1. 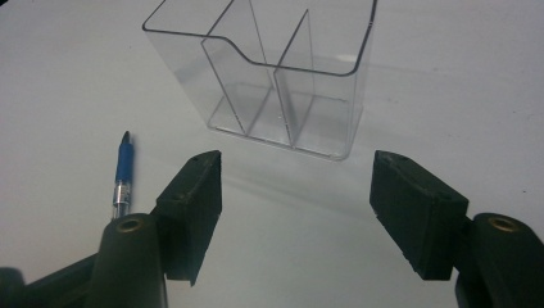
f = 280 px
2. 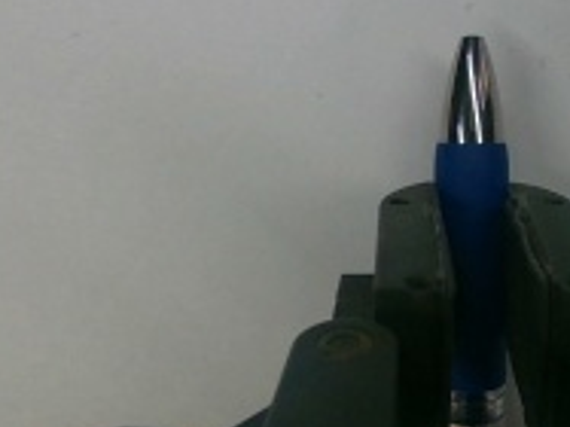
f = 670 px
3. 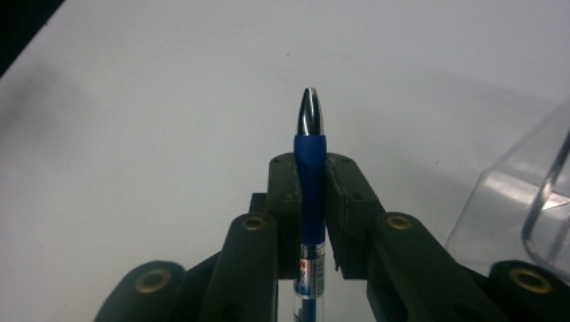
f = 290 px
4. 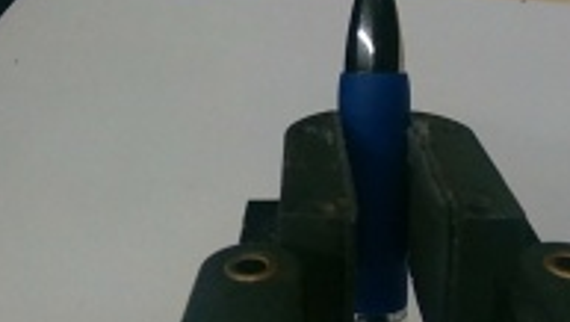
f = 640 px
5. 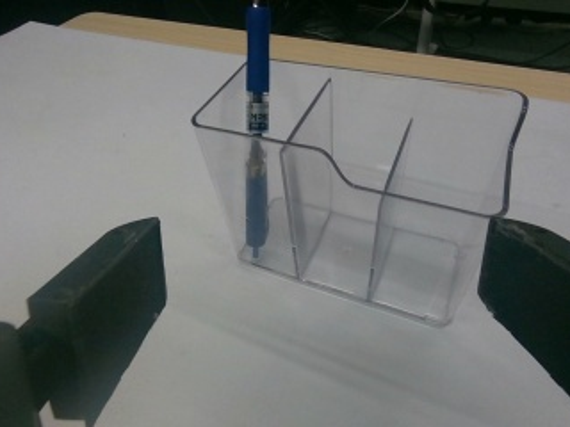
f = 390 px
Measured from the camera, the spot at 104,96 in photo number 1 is 30.2 centimeters away.
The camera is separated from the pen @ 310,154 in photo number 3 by 9.7 centimeters.
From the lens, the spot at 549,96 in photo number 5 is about 35.9 centimeters away.
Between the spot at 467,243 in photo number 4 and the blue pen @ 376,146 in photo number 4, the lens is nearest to the spot at 467,243 in photo number 4.
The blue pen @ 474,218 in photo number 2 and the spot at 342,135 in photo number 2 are 3.6 centimeters apart.
